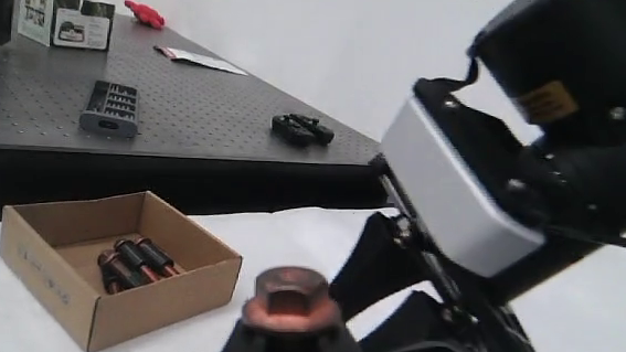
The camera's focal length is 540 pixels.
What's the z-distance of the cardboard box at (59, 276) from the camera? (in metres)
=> roughly 0.405 m
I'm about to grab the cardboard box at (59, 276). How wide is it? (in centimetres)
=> roughly 17.4 cm
